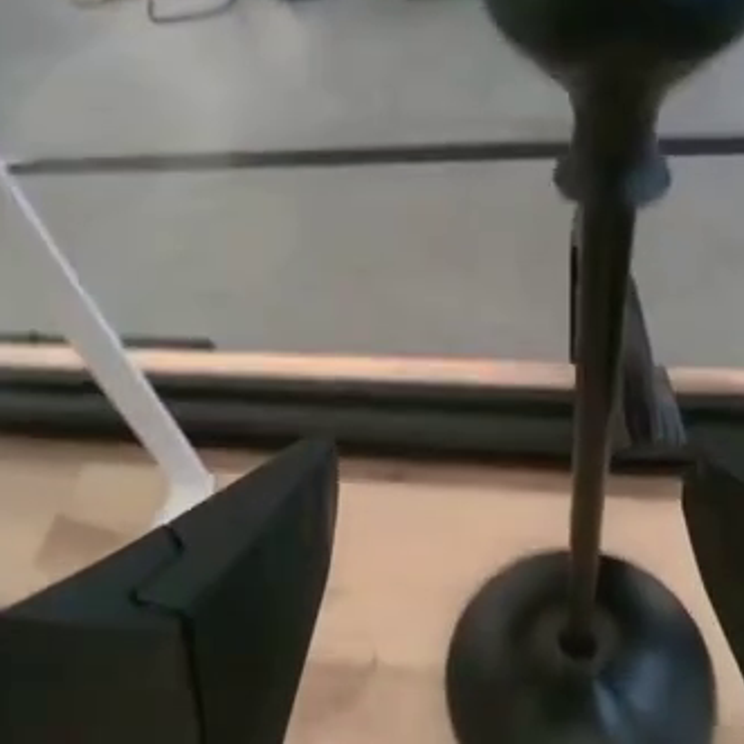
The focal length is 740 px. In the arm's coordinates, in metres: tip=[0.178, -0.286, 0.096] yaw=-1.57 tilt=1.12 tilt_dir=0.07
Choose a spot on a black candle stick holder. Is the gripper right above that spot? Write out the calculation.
Black candle stick holder: at (590, 385)
Going straight down, the gripper lands at: (545, 680)
Offset right in the picture ≈ 0.010 m
Offset up in the picture ≈ 0.000 m
Picture right, in the arm's axes = (cos(yaw), sin(yaw)) = (cos(-1.57), sin(-1.57)) = (0.001, -1.000)
Picture up, in the arm's axes = (-sin(yaw), cos(yaw)) = (1.000, 0.001)
Move = offset right × picture right + offset up × picture up = 0.010 × (0.001, -1.000) + 0.000 × (1.000, 0.001) = (0.000, -0.010) m
Target = tip + move = (0.178, -0.286) + (0.000, -0.010) = (0.178, -0.296) m
Length of the move = √(0.000² + (-0.010)²) = 0.010 m
Lined up (within 0.02 m)? 0.010 < 0.02, so yes
